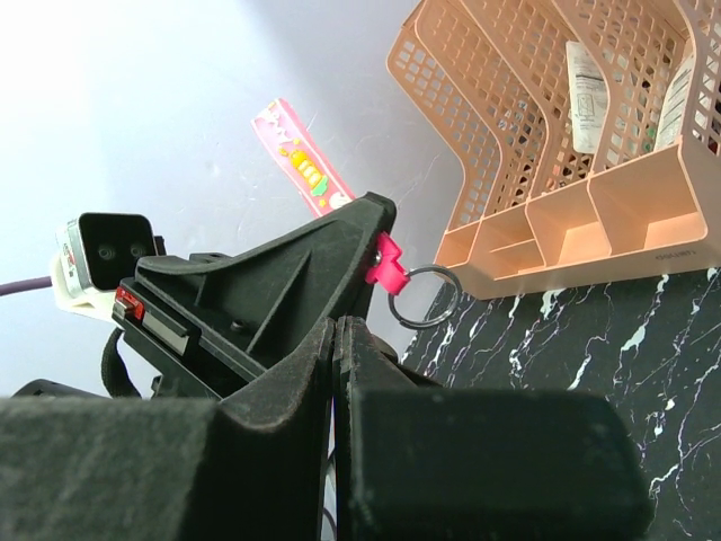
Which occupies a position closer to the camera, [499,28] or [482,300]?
[499,28]

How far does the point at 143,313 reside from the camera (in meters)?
0.197

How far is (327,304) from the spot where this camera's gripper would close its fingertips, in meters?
0.026

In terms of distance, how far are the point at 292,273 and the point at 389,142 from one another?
59.2 cm

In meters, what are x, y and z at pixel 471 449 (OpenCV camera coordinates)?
(0.008, 0.012, 0.032)

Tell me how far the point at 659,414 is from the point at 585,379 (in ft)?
0.260

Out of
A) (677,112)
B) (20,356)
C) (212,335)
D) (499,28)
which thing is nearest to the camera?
(212,335)

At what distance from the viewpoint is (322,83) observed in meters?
0.690

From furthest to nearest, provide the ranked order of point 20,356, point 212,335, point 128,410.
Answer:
point 20,356, point 212,335, point 128,410

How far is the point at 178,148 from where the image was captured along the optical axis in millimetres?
651

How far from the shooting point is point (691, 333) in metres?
0.353

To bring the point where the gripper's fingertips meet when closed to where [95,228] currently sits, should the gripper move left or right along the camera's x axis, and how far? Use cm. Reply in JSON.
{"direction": "left", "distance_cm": 12.9}

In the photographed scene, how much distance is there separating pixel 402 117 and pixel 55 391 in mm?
637

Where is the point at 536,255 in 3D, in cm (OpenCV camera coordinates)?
(20.5, -2.3, 51.7)

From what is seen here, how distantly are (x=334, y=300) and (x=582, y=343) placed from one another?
1.187 feet

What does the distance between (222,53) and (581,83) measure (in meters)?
0.492

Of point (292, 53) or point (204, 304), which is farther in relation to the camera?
point (292, 53)

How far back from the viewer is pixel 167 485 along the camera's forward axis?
0.030 metres

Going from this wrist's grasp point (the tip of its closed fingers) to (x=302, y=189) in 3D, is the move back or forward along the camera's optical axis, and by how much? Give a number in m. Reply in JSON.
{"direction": "forward", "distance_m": 0.039}

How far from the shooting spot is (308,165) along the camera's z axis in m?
0.185

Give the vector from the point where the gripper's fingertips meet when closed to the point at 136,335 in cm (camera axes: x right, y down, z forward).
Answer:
(-9.1, 1.0, 4.5)

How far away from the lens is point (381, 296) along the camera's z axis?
767mm

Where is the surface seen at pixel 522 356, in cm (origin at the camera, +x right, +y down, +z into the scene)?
(18.5, 9.4, 50.8)

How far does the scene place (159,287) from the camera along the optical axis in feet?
0.650

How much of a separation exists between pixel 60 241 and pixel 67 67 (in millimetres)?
517

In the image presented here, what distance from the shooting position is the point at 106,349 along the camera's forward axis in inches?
8.96

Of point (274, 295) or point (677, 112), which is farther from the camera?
point (677, 112)
